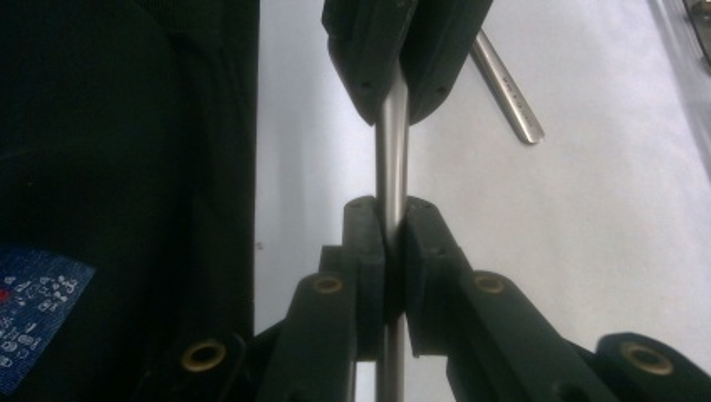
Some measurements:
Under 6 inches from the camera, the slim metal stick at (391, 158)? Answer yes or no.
Yes.
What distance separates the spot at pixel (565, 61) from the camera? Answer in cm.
20.6 centimetres from the camera.
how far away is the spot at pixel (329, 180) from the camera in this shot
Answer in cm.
Roughly 16.0 centimetres from the viewpoint.
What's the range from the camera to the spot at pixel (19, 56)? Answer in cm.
Its depth is about 16.4 centimetres.
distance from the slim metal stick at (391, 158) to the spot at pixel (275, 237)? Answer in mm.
Roughly 81 millimetres in a straight line.
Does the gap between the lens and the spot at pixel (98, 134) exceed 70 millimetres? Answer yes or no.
Yes.
